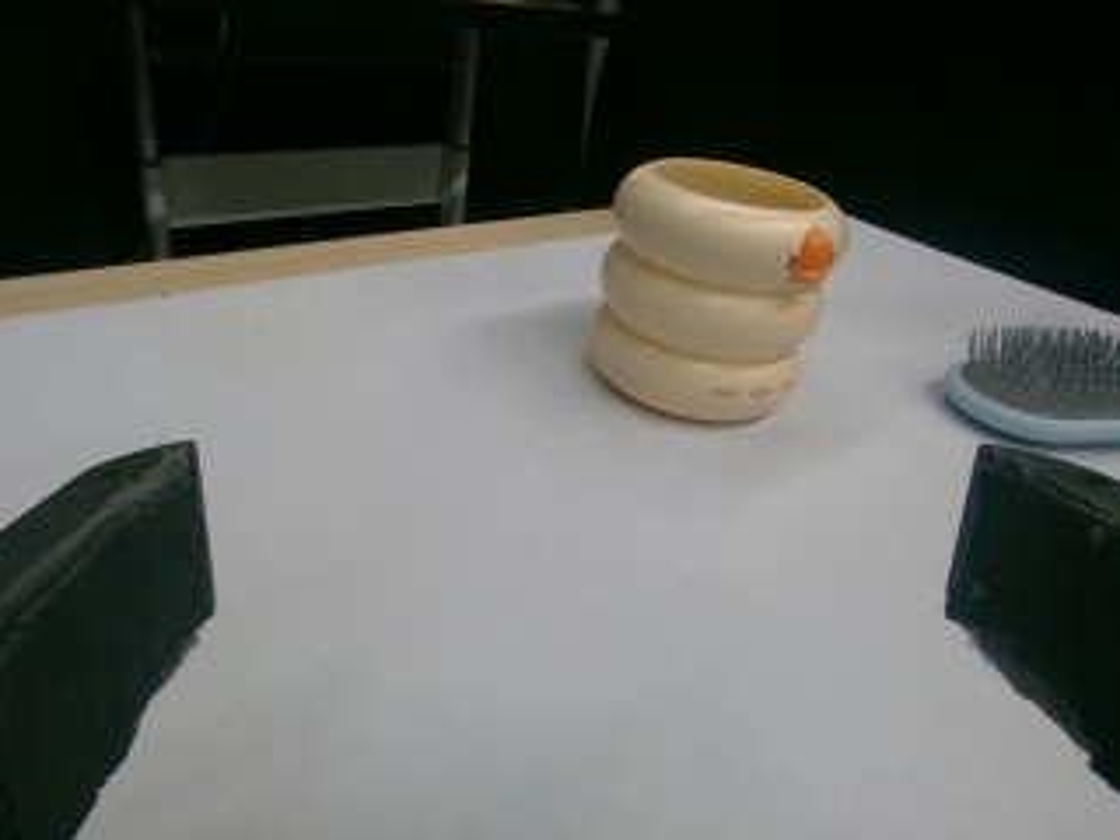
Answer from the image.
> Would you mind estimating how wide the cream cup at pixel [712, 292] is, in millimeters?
roughly 96mm
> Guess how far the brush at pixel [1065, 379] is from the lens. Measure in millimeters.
Roughly 390mm from the viewpoint.
